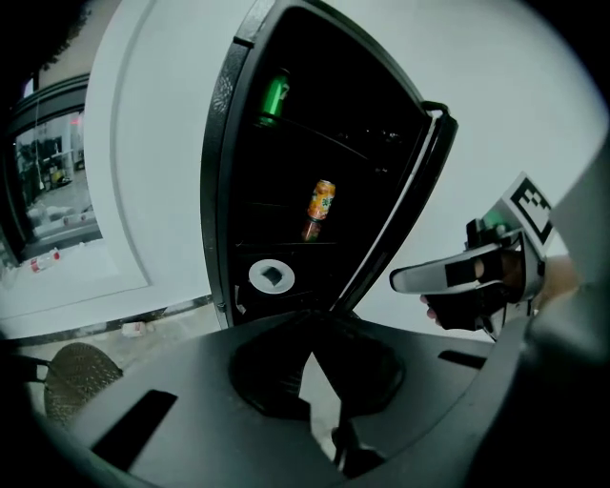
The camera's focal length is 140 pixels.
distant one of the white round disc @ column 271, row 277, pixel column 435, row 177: white round disc @ column 271, row 277
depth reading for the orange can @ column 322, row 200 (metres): 0.39
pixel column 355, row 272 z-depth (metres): 0.38
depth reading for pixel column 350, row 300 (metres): 0.41
